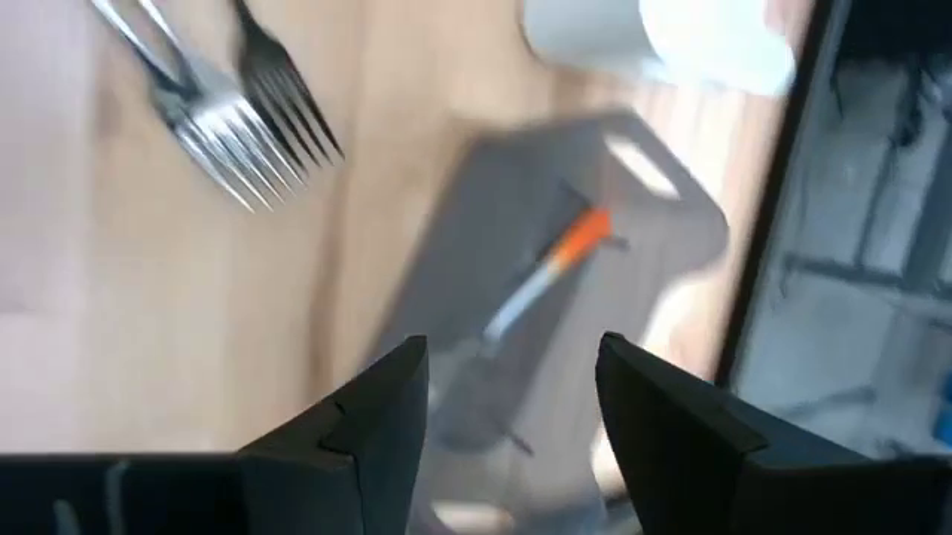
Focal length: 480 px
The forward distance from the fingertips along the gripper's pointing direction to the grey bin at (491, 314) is 16 centimeters.
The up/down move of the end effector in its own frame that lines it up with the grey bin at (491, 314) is 7 centimeters down.
